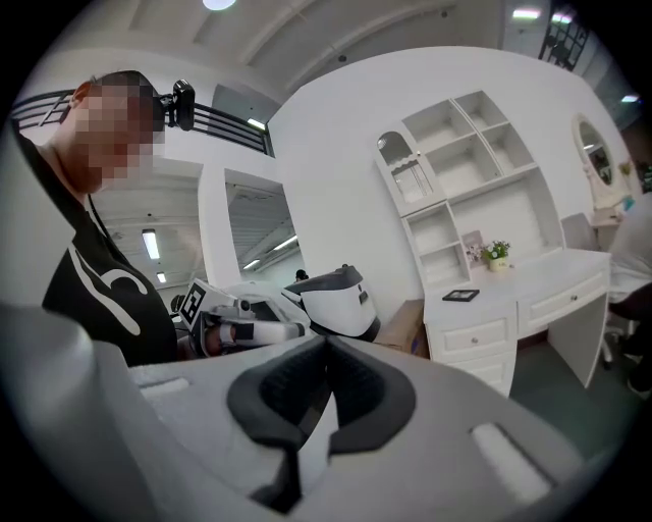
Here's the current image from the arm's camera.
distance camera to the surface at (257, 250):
4.66 m
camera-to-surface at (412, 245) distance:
0.88 m
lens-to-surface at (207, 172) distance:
1.08 m
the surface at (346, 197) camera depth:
1.37 m
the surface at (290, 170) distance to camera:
1.75 m
